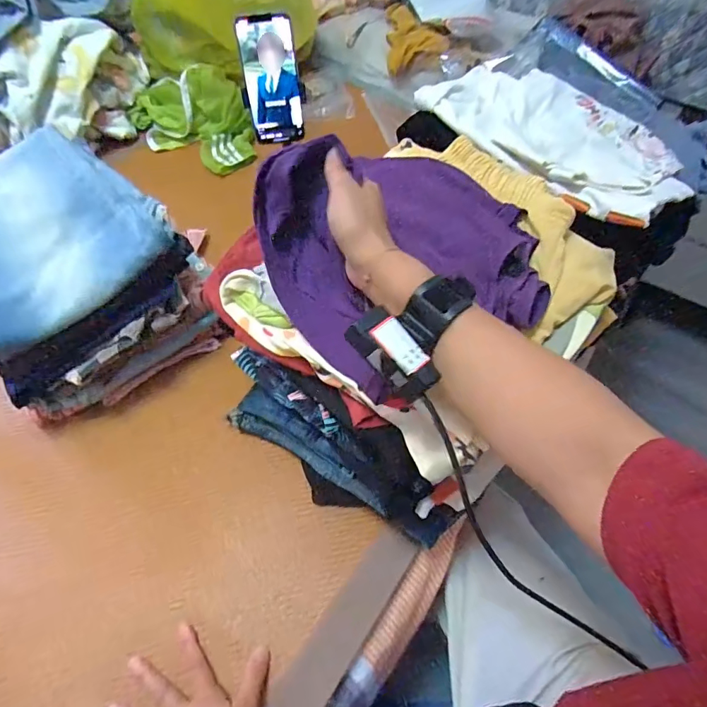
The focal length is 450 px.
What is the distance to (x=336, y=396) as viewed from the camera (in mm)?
445

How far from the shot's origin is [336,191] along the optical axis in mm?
367

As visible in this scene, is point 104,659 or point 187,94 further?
point 187,94

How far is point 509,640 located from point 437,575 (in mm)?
100

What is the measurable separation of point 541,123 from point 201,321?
498mm

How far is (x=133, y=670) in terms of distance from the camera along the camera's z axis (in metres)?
0.447

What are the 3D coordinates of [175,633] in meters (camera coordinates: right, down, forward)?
(-0.181, 0.286, 0.465)

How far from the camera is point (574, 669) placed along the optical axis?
1.374ft

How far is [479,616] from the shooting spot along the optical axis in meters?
0.524

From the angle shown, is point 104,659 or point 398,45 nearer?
point 104,659

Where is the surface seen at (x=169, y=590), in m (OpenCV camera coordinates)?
(-0.198, 0.256, 0.493)

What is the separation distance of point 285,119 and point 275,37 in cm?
9.7

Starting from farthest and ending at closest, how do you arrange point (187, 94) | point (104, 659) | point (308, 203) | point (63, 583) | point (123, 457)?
point (187, 94), point (123, 457), point (63, 583), point (104, 659), point (308, 203)

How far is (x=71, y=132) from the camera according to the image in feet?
2.786

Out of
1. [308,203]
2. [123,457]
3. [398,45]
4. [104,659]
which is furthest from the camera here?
[398,45]

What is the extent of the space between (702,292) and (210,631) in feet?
4.968

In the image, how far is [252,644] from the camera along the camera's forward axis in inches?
18.41

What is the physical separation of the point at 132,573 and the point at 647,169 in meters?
0.734

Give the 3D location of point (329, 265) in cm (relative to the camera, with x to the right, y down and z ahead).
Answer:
(-2.1, -8.0, 41.4)

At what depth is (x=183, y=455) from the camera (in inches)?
23.54

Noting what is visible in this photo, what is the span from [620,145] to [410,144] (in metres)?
0.254

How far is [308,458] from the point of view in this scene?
541mm

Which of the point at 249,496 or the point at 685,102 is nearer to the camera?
the point at 249,496
